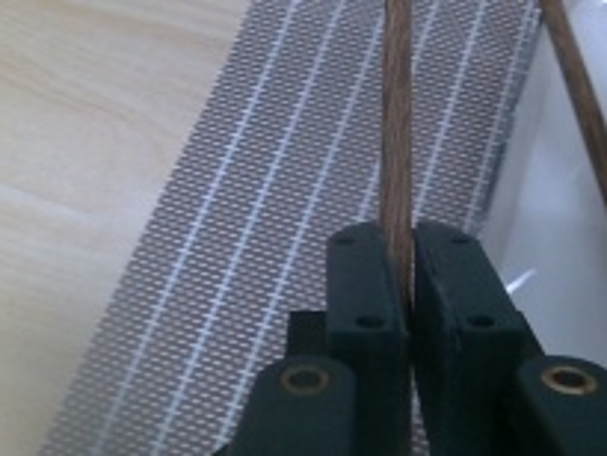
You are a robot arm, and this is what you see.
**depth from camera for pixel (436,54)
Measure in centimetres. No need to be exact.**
Around 18 centimetres

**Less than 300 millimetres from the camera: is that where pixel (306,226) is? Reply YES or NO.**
YES

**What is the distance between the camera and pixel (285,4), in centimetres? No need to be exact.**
Around 19 centimetres

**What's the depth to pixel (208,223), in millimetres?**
Around 164 millimetres

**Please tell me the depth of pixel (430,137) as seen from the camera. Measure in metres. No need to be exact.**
Around 0.17 metres

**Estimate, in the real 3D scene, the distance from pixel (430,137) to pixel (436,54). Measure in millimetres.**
Around 26 millimetres

